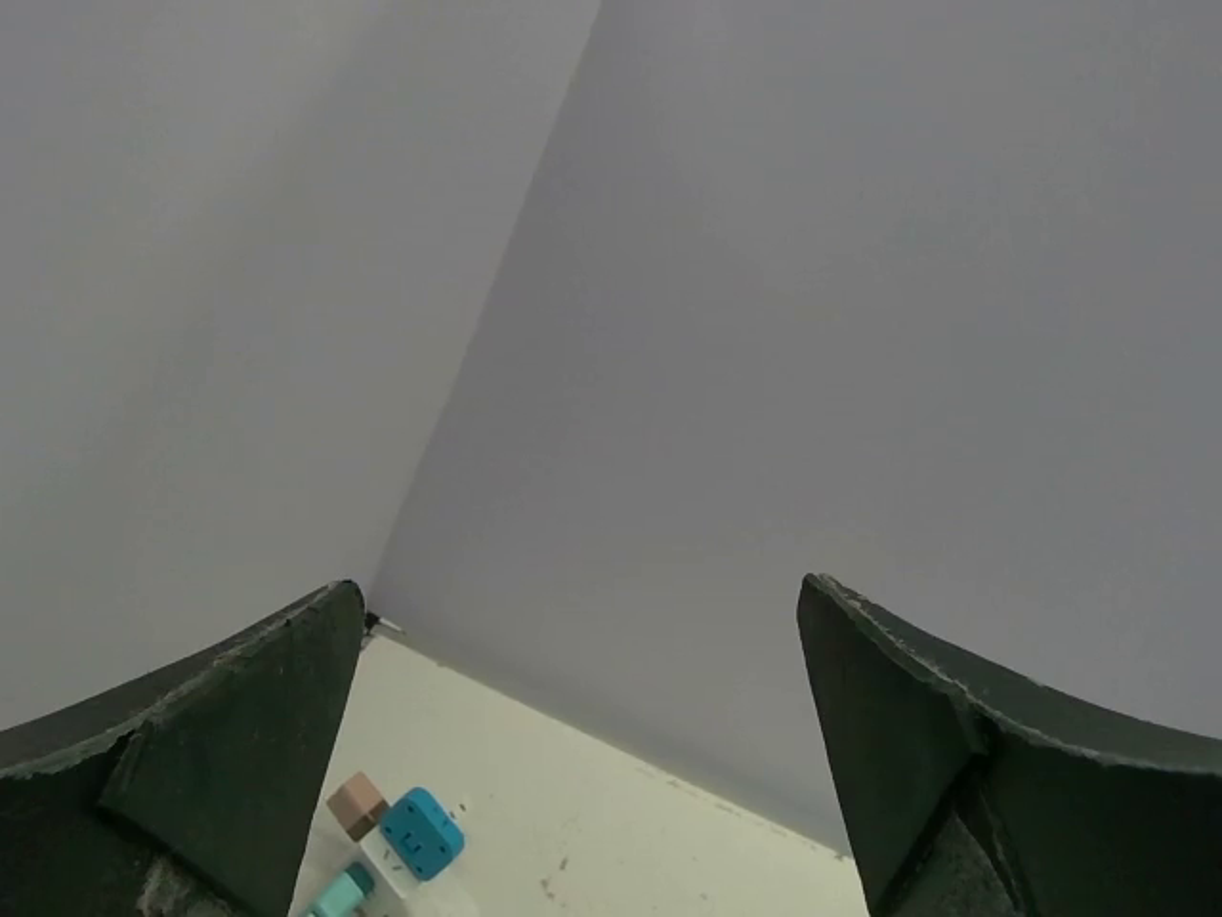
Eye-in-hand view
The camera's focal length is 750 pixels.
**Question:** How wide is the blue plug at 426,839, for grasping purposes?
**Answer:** 6.3 cm

